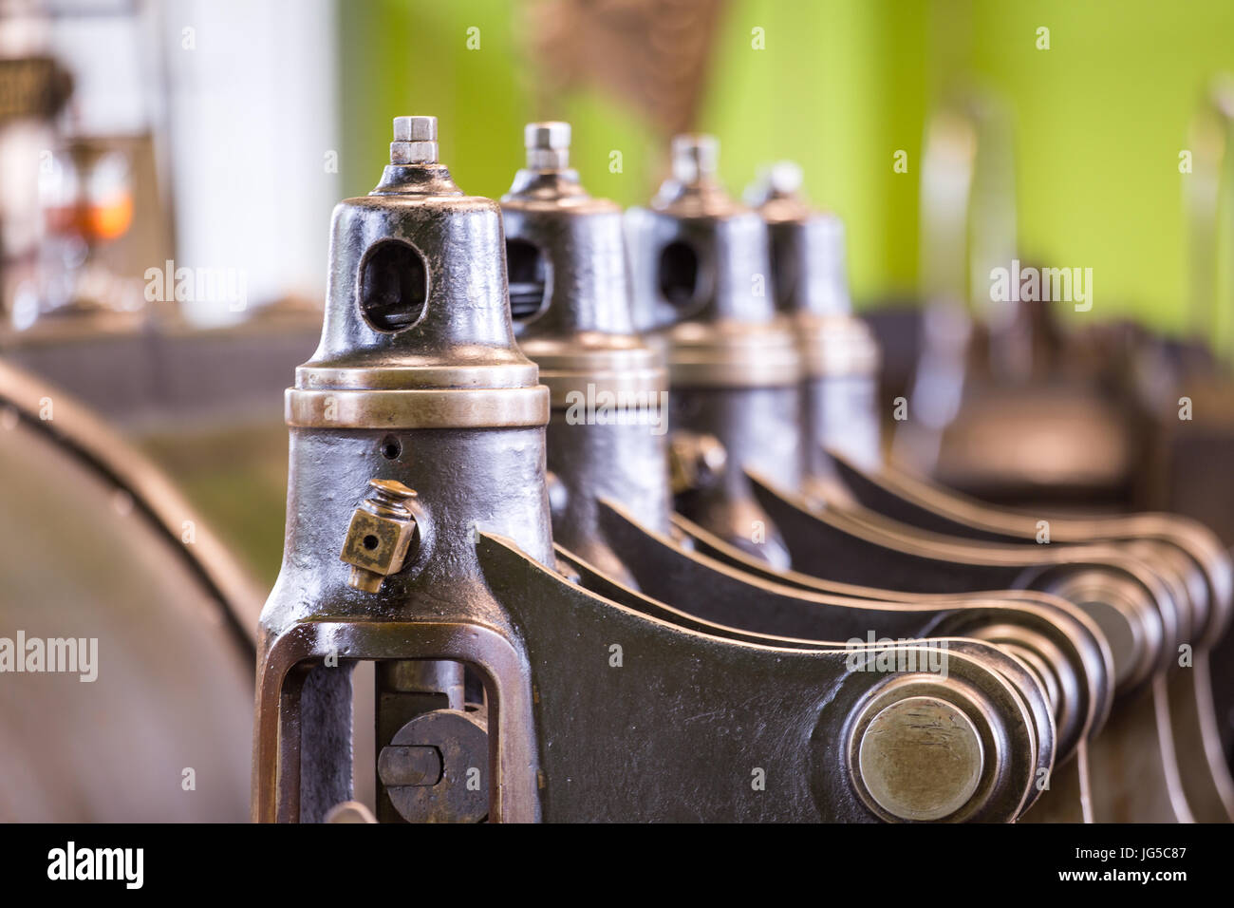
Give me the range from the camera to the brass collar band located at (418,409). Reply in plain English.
The distance from the camera to the brass collar band located at (418,409) comes out to 38.7 inches.

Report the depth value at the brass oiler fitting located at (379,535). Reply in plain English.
The camera sees the brass oiler fitting located at (379,535) at a depth of 38.2 inches.

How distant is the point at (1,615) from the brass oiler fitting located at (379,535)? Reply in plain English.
As the crow flies, the brass oiler fitting located at (379,535) to the point at (1,615) is 14.9 inches.

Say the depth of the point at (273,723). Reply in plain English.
The point at (273,723) appears at a camera distance of 39.3 inches.

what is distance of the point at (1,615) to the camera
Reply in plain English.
Measured from the camera, the point at (1,615) is 50.2 inches away.

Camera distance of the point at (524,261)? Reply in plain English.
In camera coordinates, the point at (524,261) has a depth of 47.0 inches.

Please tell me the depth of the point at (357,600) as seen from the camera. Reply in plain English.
Measured from the camera, the point at (357,600) is 38.8 inches away.

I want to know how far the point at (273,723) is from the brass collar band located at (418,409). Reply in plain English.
The vector from the point at (273,723) to the brass collar band located at (418,409) has a length of 5.4 inches.

